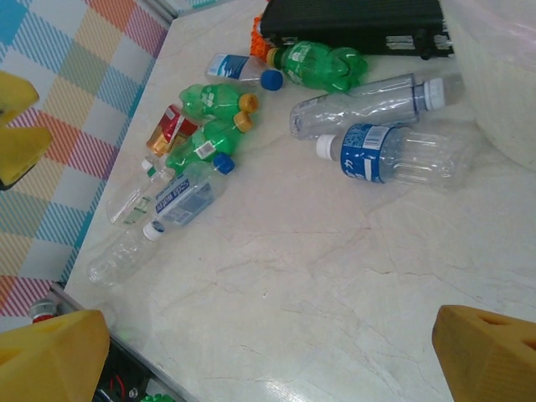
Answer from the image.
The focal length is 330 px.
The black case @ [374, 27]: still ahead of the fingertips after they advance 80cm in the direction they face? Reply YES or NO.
NO
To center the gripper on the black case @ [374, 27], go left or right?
right
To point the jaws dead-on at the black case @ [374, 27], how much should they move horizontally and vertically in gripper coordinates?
12.9cm to the right, 8.8cm up
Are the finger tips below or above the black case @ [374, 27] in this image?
below
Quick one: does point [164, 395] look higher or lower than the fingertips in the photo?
lower
